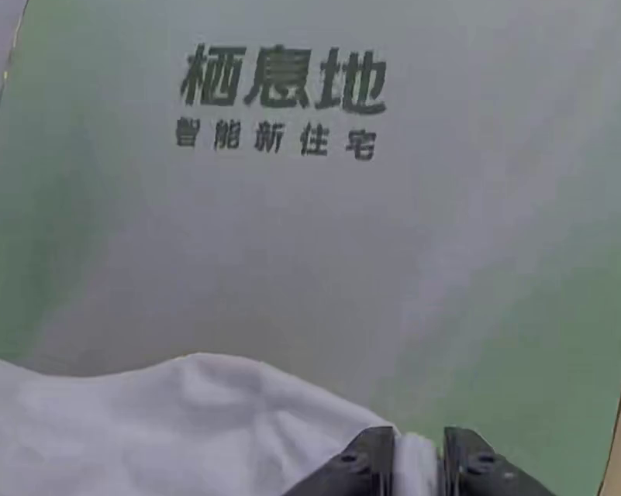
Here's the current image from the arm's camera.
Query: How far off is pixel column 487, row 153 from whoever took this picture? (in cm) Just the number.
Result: 55.7
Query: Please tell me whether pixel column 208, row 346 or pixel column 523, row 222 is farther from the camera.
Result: pixel column 208, row 346
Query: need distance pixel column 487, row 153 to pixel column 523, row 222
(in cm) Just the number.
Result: 11.0
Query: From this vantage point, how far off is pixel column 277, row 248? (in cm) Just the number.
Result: 61.4
